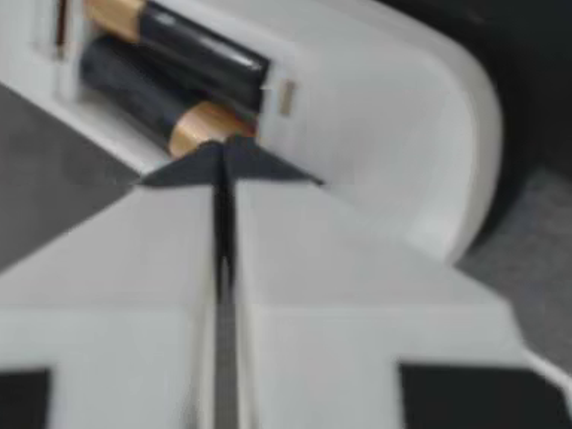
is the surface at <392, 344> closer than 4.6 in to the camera yes
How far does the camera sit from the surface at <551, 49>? ~5.9 in
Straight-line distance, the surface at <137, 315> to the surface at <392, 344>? ~0.7 in
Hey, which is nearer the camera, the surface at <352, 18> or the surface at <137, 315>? the surface at <137, 315>
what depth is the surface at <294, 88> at ~6.0 in
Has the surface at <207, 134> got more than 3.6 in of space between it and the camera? yes
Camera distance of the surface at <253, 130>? ~6.7 in
